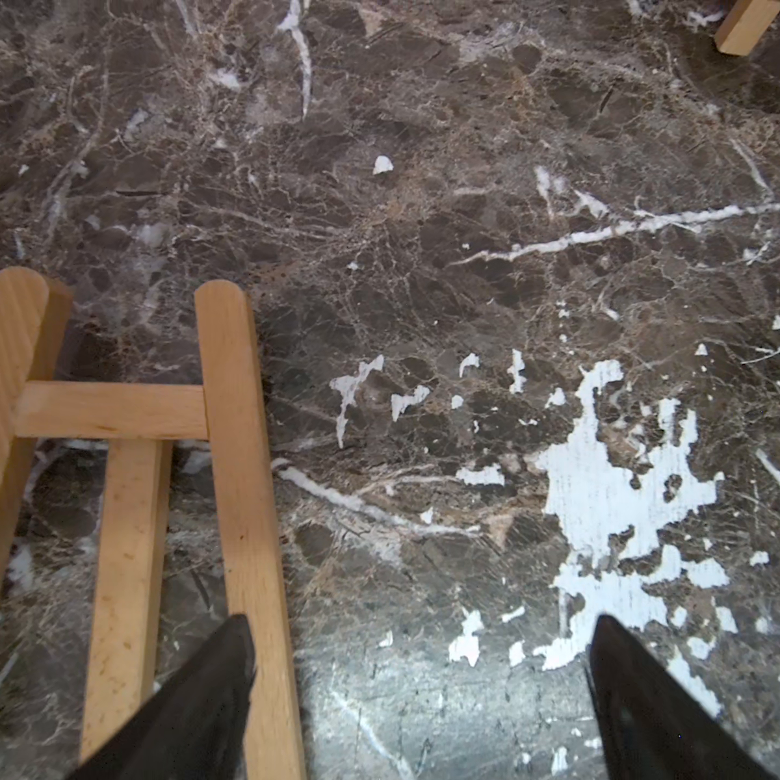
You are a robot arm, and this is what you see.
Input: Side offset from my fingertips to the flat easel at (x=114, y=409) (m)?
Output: 0.109 to the left
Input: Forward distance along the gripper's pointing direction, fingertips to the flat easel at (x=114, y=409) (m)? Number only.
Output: 0.074
